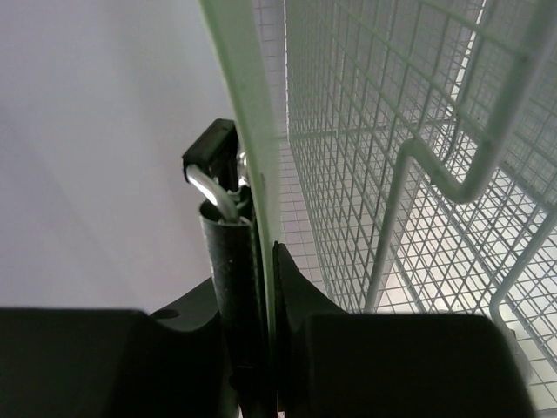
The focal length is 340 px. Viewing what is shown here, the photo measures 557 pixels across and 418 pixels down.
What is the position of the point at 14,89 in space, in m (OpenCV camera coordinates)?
(-0.274, -0.130, 0.350)

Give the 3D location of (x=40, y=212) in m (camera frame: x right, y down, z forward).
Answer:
(-0.336, -0.002, 0.475)

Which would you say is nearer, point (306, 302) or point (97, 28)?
point (306, 302)

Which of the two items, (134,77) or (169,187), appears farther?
(169,187)

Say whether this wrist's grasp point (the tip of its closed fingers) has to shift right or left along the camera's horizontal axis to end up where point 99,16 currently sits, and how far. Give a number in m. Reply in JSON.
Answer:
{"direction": "left", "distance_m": 0.158}

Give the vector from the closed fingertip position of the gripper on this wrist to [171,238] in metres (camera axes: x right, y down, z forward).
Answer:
(-0.165, 0.022, 0.393)

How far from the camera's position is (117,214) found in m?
0.494

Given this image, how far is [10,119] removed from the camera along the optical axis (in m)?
0.373

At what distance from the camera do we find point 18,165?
41.6cm

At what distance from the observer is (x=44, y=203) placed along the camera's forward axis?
46.4cm

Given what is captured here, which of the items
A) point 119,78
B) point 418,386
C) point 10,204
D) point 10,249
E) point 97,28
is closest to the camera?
point 418,386

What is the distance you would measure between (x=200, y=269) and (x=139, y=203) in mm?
182

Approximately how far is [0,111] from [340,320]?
0.469 metres

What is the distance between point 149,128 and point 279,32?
7.63 inches

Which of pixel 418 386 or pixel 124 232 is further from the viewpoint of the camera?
pixel 124 232

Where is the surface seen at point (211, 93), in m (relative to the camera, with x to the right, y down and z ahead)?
(-0.075, -0.133, 0.375)

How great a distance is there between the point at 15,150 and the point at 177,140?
0.191 m

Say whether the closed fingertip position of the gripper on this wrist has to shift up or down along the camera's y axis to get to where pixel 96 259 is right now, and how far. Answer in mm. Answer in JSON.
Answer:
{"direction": "down", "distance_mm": 58}

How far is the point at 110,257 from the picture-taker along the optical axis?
562 millimetres

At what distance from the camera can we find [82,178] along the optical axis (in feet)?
1.443

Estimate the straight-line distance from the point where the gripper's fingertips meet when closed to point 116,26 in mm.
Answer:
295

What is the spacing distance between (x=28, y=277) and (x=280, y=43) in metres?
0.572

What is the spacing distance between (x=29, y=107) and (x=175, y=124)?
0.153 meters

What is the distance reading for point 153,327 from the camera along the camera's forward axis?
0.118 ft

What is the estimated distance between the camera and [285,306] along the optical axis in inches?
3.14

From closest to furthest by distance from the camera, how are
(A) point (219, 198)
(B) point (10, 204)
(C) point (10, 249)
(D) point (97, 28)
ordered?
(A) point (219, 198), (D) point (97, 28), (B) point (10, 204), (C) point (10, 249)

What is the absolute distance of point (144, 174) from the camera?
1.464 ft
